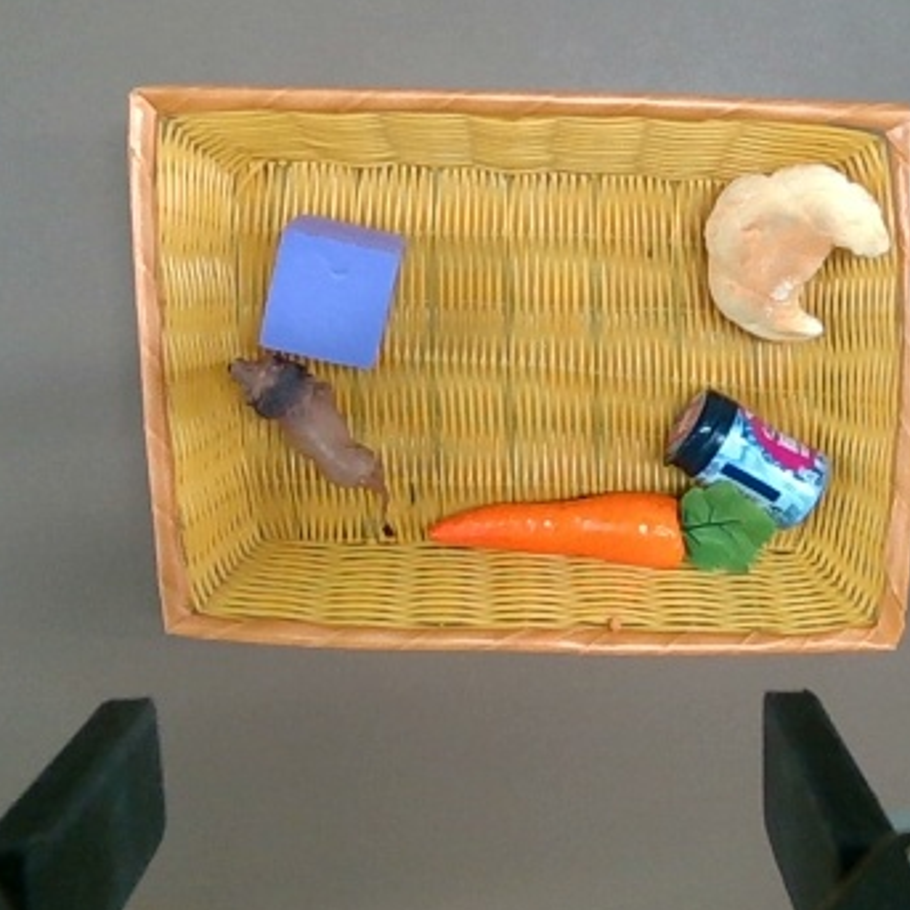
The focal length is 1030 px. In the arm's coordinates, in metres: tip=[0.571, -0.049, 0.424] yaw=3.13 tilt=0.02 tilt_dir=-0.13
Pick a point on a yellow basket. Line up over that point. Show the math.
Yellow basket: pixel (555, 332)
Going straight down, the gripper lands at: (520, 357)
Offset right in the image ≈ 0.020 m
Offset up in the image ≈ 0.014 m
Image right, in the arm's axes = (cos(yaw), sin(yaw)) = (cos(3.13), sin(3.13)) = (-1.000, 0.012)
Image up, in the arm's axes = (-sin(yaw), cos(yaw)) = (-0.012, -1.000)
Move = offset right × image right + offset up × image up = 0.020 × (-1.000, 0.012) + 0.014 × (-0.012, -1.000) = (-0.020, -0.014) m
Goal = tip + move = (0.571, -0.049) + (-0.020, -0.014) = (0.551, -0.063) m
Distance to move = √((-0.020)² + (-0.014)²) = 0.024 m
Already lined up (within 0.02 m)? 0.024 ≥ 0.02, so no
